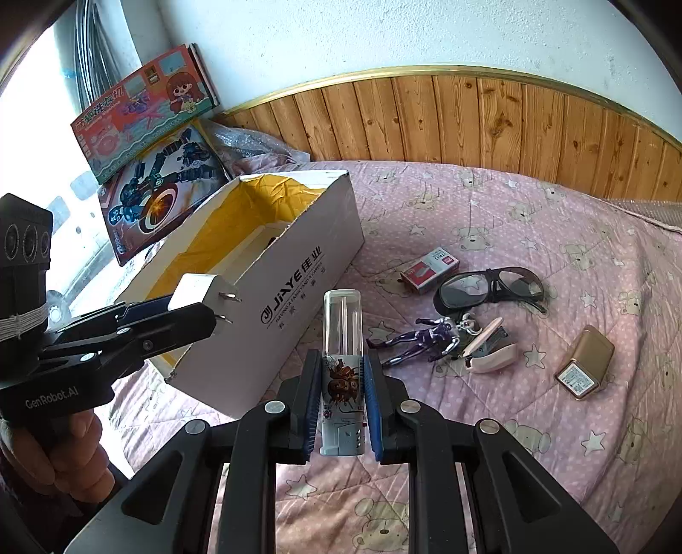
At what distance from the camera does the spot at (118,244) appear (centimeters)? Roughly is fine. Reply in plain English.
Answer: The spot at (118,244) is at a depth of 57 cm.
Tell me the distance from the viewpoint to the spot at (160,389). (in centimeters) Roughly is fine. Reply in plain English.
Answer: The spot at (160,389) lies at roughly 30 cm from the camera.
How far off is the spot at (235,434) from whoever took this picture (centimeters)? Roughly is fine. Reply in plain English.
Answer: The spot at (235,434) appears at a camera distance of 7 cm.
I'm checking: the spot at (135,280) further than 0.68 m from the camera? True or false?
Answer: false
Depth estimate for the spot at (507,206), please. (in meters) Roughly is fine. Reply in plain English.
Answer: Relative to the camera, the spot at (507,206) sits at a depth of 0.37 m.
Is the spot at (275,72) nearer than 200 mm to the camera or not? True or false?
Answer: false
